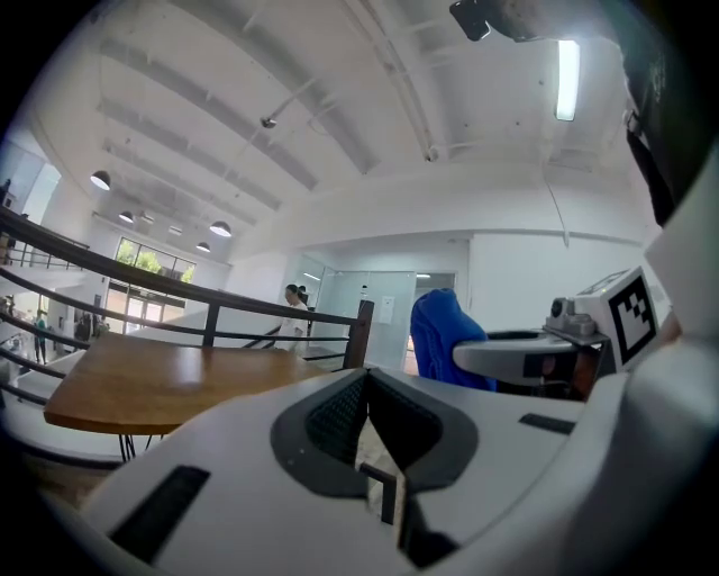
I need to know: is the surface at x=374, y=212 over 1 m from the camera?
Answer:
yes
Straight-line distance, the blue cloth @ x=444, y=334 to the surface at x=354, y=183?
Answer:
3.29 m
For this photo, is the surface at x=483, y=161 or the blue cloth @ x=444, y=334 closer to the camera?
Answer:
the blue cloth @ x=444, y=334
